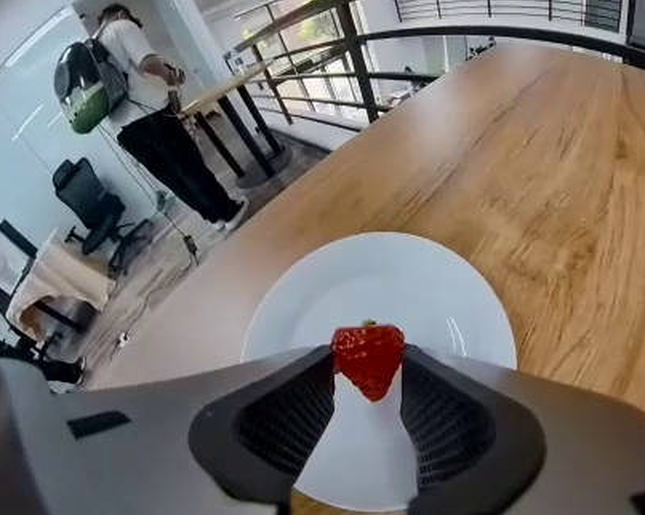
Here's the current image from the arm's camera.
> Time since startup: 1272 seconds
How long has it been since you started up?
It has been 1272 seconds since I started up.
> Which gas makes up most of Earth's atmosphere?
Nitrogen
> If you measured straight from the round white plate @ 416,285 to the surface at 482,354 with a ruler, what would you get, in centimeters?
5.5
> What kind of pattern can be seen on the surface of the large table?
Wood grain
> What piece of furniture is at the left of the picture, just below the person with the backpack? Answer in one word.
Chair
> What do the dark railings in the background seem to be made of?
Metal
> I need to know which is nearer the camera, the round white plate @ 416,285 or the red strawberry @ 370,357.
red strawberry
